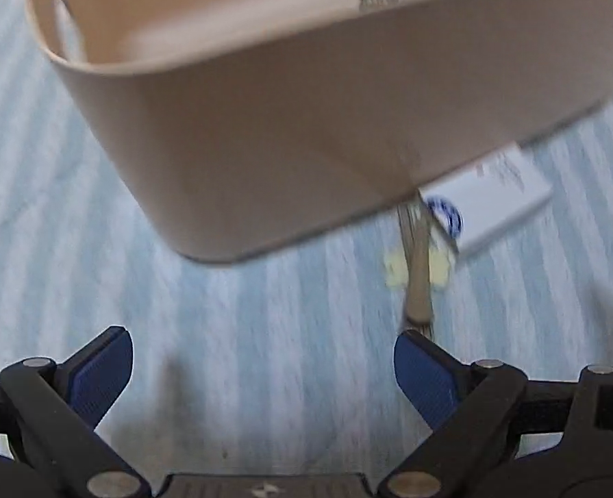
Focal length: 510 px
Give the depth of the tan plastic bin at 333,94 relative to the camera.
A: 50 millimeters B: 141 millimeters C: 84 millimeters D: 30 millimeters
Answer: B
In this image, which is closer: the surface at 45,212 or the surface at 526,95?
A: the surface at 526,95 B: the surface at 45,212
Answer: A
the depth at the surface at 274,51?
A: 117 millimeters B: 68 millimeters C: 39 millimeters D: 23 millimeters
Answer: A
